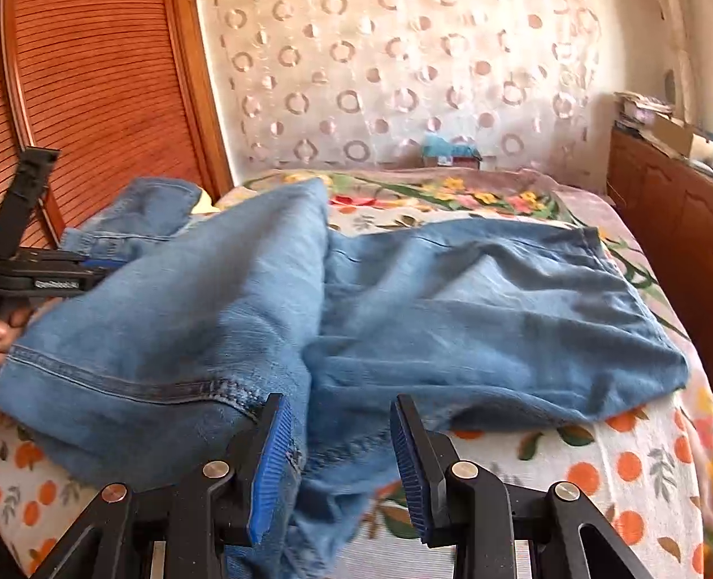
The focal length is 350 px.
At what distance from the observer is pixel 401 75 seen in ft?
5.753

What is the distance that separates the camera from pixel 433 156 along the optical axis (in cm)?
186.7

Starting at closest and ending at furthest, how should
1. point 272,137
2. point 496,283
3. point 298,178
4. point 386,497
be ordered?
point 386,497 → point 496,283 → point 298,178 → point 272,137

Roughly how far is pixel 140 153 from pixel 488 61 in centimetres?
174.5

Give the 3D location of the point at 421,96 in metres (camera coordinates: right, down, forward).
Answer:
(0.378, -1.098, 1.805)

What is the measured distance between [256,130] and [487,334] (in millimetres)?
2297

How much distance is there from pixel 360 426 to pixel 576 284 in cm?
20.5

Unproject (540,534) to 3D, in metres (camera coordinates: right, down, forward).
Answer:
(0.043, 0.054, 0.059)

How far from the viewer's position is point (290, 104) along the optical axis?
1.970m

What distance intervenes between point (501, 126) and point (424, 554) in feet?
6.894

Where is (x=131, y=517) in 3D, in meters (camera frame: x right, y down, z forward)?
(-0.048, 0.048, 0.054)

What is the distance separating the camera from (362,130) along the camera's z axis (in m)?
1.989

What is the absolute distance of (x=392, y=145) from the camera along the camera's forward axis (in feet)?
6.572

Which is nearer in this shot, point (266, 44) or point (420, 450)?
point (420, 450)

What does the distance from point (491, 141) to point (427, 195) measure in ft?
3.208

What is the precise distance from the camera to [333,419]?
158 mm

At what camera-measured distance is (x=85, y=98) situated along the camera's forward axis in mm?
697

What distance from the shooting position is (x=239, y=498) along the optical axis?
66 millimetres

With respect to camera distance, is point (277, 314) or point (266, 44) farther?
point (266, 44)

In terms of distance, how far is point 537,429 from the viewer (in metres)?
0.167

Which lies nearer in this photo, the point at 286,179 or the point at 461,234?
the point at 461,234

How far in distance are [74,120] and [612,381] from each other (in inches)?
46.79

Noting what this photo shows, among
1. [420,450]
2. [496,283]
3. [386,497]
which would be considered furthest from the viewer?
[496,283]
